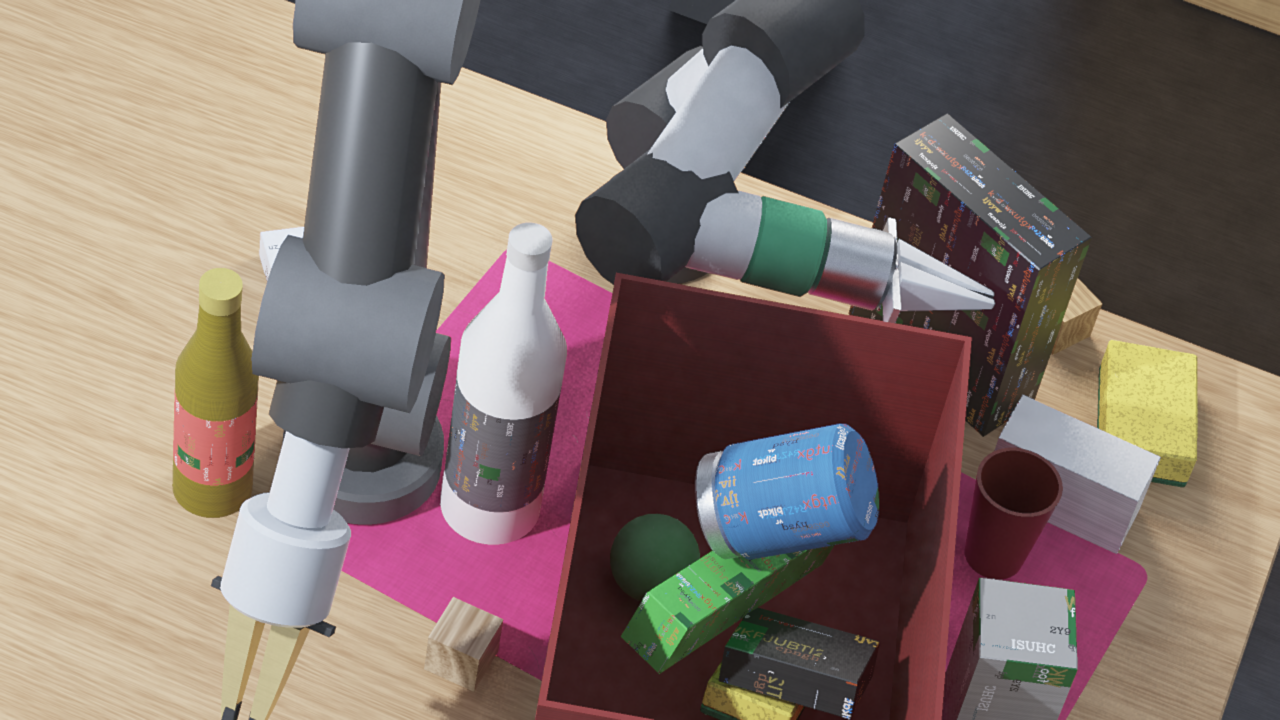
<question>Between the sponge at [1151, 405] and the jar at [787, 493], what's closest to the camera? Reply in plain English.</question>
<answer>Looks like the jar.</answer>
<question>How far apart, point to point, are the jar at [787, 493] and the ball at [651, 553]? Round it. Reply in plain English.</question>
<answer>That's roughly 0.2 m.</answer>
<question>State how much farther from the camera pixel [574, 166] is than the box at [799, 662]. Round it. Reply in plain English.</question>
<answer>0.5 m more distance.</answer>
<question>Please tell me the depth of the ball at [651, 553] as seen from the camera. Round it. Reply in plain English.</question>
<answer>Its depth is about 2.3 m.</answer>
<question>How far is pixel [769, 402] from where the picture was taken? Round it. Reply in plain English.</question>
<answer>2.4 m from the camera.</answer>
